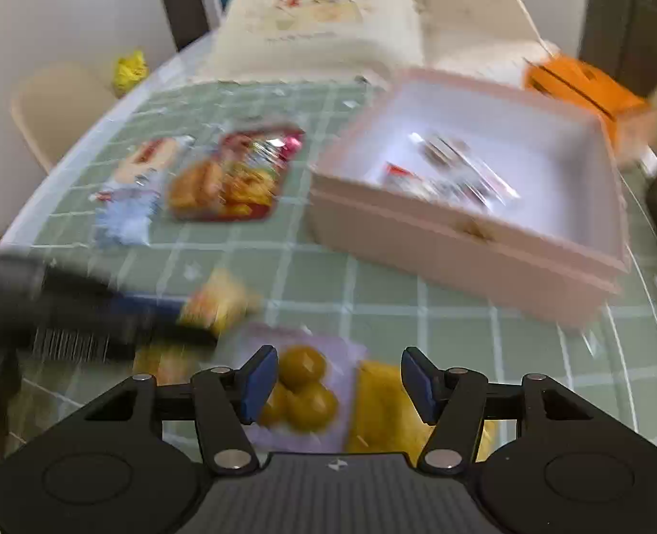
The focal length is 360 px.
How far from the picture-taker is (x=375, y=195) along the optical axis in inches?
7.79

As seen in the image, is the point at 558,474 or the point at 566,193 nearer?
the point at 558,474

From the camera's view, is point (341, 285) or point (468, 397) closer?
point (468, 397)

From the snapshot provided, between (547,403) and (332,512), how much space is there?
2.47 inches

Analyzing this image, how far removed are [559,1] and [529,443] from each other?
2.064 metres

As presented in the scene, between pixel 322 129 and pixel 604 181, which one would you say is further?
pixel 322 129

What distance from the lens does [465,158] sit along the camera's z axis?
0.299 meters

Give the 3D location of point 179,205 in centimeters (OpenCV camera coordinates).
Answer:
(-12.8, -5.3, 28.5)

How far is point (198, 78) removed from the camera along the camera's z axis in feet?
1.706

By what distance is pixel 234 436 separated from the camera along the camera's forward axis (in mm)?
63

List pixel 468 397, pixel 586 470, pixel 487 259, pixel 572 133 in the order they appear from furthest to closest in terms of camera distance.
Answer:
pixel 572 133 > pixel 487 259 > pixel 468 397 > pixel 586 470

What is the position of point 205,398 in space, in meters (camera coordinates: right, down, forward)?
(-0.029, 0.031, 0.077)

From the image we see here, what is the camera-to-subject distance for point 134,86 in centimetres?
188.3

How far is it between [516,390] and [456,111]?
0.304 meters

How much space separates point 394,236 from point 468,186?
0.111 metres

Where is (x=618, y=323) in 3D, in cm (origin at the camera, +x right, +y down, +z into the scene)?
(20.0, 3.9, 18.4)

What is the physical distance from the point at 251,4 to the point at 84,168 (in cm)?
35.6

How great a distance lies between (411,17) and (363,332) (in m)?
0.405

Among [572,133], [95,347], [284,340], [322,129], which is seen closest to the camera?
[95,347]

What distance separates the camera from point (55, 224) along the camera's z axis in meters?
0.334

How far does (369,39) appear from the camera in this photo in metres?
0.396

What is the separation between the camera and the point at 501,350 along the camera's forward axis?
19.1cm

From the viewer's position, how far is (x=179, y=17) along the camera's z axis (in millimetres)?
2459
